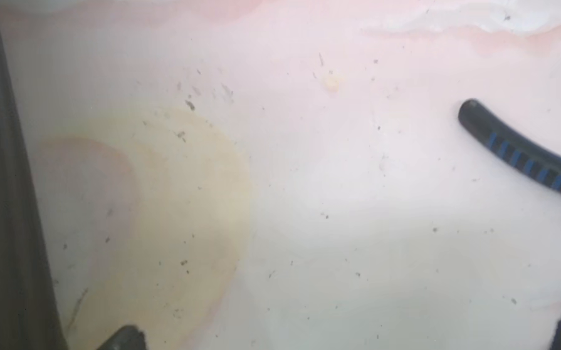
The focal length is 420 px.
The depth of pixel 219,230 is 0.227 metres.
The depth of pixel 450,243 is 0.206 metres.
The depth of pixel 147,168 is 0.253 metres.
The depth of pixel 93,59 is 0.310 metres.
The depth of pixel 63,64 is 0.310 metres.
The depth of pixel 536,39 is 0.273 metres.
